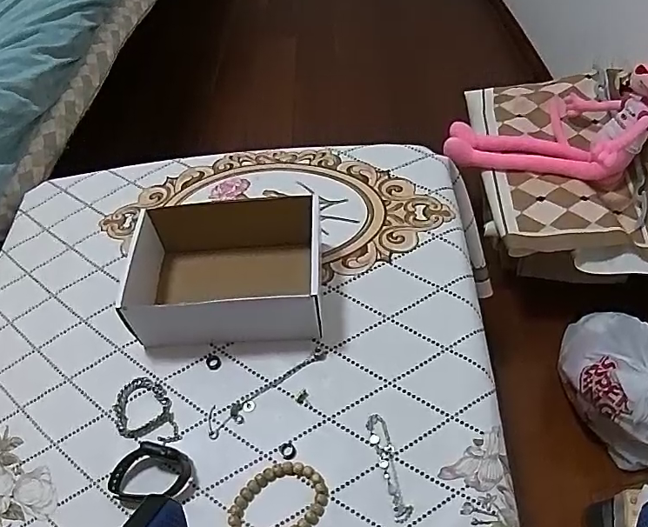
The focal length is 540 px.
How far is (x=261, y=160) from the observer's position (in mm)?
677

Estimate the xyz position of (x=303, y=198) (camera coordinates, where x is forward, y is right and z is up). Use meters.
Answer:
(0.533, -0.021, 0.064)

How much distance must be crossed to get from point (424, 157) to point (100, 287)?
418 millimetres

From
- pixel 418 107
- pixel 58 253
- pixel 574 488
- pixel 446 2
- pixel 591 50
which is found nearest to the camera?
pixel 58 253

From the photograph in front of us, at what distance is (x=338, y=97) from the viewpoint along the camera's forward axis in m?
1.547

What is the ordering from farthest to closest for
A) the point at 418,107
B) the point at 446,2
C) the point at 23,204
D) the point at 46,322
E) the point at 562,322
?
the point at 446,2 > the point at 418,107 > the point at 562,322 > the point at 23,204 > the point at 46,322

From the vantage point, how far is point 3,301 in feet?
1.885

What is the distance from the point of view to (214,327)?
49.3 cm

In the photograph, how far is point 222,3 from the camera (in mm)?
2058

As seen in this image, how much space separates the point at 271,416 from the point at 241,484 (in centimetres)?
6.8

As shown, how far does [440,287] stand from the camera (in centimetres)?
53.7

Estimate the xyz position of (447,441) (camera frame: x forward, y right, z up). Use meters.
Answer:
(0.437, 0.105, -0.153)

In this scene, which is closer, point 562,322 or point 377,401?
point 377,401

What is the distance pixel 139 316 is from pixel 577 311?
885mm

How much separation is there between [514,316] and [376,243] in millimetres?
577

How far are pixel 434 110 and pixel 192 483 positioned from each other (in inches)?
51.49

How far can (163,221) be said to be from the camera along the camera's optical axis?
0.551 meters

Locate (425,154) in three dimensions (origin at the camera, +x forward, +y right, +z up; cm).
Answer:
(66.5, 12.5, 14.0)

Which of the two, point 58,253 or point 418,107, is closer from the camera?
point 58,253

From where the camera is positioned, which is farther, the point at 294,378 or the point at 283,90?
the point at 283,90

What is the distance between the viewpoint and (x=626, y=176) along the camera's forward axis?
95.0 cm

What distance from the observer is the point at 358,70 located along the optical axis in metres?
1.639

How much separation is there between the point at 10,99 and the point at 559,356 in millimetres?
1022
